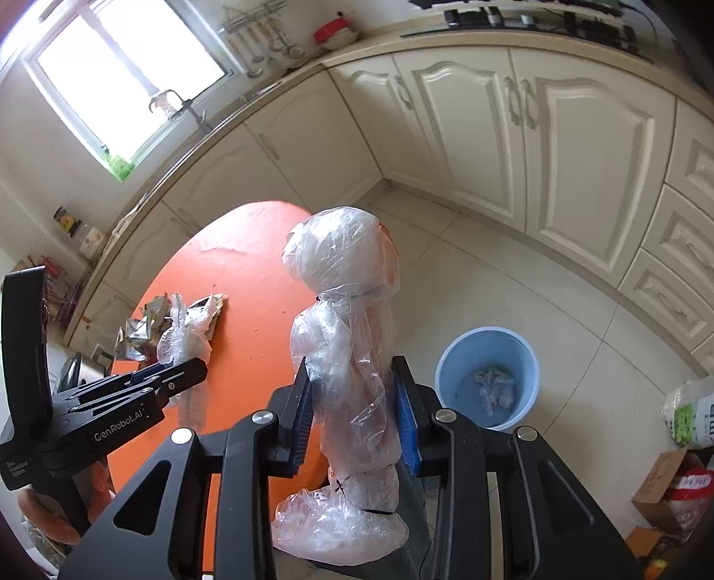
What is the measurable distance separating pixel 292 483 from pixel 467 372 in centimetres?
66.0

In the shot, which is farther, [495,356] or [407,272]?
[407,272]

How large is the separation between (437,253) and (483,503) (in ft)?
3.488

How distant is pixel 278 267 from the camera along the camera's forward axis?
28.2 centimetres

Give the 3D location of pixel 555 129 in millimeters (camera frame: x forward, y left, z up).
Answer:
(421, -476, 383)

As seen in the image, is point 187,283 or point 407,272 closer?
point 187,283

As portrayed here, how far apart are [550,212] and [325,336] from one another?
2.798 ft

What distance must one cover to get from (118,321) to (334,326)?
1.346 m

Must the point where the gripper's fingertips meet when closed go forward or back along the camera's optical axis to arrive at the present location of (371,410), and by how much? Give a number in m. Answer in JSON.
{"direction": "back", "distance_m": 0.037}

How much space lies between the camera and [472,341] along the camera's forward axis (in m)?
0.606

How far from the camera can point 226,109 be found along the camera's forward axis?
1.066 meters

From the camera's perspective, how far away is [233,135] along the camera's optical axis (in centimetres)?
82.0

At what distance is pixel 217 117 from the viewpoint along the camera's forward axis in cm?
106.4

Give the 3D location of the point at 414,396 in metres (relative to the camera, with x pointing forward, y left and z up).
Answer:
(0.084, -0.020, -0.033)

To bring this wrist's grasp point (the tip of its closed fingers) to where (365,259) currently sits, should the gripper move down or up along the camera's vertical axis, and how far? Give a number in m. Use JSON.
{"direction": "up", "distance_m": 0.049}

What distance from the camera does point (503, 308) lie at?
80.9 centimetres

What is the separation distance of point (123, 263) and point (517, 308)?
4.815 feet

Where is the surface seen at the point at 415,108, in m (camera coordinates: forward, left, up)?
(0.746, -0.211, 0.613)

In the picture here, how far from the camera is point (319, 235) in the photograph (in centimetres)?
10.1

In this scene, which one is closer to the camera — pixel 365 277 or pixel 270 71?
pixel 365 277

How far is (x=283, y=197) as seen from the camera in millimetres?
1087

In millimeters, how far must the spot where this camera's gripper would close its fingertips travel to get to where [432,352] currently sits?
782

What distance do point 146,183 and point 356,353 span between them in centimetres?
155.9

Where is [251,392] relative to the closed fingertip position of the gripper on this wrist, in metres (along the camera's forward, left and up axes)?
(0.081, 0.085, -0.046)

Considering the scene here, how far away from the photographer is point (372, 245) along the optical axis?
9.8 cm

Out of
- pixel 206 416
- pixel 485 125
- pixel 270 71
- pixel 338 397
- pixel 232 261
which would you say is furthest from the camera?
pixel 270 71

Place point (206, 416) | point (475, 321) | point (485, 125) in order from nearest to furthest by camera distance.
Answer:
point (206, 416) → point (485, 125) → point (475, 321)
